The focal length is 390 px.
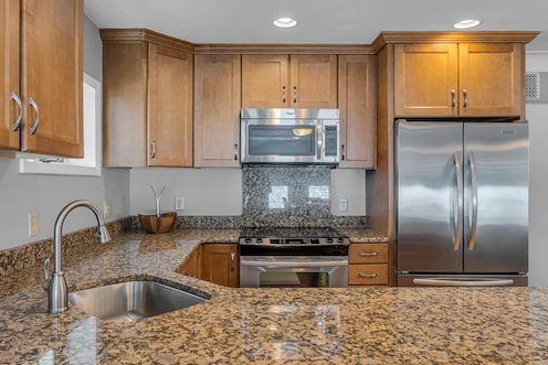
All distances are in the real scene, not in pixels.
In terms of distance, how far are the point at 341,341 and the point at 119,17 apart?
2.40m

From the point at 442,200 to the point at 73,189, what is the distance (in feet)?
7.78

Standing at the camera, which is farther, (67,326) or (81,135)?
(81,135)

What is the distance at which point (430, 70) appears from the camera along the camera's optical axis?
2896 millimetres

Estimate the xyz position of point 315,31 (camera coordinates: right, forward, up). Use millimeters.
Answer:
(285, 2760, 1047)

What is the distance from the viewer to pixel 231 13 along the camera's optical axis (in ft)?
8.06

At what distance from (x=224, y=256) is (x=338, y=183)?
123 cm

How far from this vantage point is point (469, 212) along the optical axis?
2732mm

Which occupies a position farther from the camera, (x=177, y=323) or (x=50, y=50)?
(x=50, y=50)

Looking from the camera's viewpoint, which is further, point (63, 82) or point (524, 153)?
point (524, 153)

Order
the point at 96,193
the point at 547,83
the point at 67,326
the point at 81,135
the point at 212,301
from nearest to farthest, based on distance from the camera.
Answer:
the point at 67,326 < the point at 212,301 < the point at 81,135 < the point at 96,193 < the point at 547,83

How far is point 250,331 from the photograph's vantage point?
969 mm

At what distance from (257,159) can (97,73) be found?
1268mm

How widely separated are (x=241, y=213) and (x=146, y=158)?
3.25 ft

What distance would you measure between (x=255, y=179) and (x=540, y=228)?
2.50 metres

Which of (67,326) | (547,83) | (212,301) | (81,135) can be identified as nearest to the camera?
(67,326)

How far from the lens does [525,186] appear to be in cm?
277

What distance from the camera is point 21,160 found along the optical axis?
1.73m

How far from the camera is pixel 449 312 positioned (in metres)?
1.15

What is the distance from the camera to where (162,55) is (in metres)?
2.86

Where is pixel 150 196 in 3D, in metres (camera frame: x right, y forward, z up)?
(-1.05, 3.33, -0.12)

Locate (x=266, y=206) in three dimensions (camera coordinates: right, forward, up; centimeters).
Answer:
(-6, 343, -21)

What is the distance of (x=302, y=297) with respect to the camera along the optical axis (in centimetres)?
129
